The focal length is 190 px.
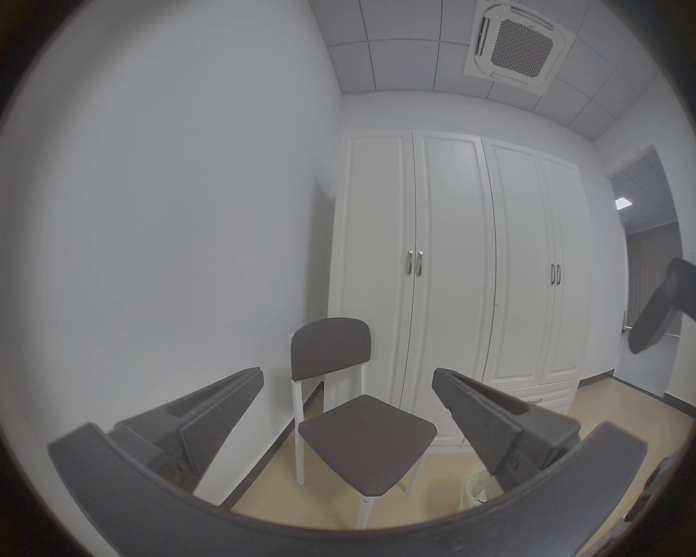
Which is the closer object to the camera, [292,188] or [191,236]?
[191,236]

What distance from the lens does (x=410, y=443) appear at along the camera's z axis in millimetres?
468

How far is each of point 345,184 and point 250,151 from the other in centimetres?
48.5

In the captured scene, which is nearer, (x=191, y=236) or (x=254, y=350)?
(x=191, y=236)

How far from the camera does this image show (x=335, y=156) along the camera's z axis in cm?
152.5

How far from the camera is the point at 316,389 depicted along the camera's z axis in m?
1.395

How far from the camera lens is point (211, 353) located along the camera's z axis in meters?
0.486

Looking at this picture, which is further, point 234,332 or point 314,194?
point 314,194

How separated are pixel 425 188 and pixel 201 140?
0.915 meters

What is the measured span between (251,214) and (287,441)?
3.948 ft

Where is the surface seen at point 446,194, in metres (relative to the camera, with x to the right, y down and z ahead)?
(0.475, -0.410, 0.799)

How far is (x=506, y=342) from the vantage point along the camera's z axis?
71.5cm

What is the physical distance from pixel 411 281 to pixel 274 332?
672 mm

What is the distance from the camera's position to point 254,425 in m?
0.633

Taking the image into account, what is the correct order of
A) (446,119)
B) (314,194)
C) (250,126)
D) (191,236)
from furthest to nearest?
(446,119), (314,194), (250,126), (191,236)

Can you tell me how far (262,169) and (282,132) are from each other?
281mm

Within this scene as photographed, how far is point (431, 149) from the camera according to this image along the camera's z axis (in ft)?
2.669

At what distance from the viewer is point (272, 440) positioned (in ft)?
2.425

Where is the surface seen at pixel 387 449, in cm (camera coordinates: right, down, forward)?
(12.2, 52.3, 44.8)

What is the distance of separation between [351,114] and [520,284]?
2014 millimetres

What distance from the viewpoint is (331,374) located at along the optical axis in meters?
0.888

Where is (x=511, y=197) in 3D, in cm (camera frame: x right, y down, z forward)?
(83.7, -42.0, 72.0)

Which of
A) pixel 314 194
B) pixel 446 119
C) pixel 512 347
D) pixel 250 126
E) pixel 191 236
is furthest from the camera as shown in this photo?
pixel 446 119
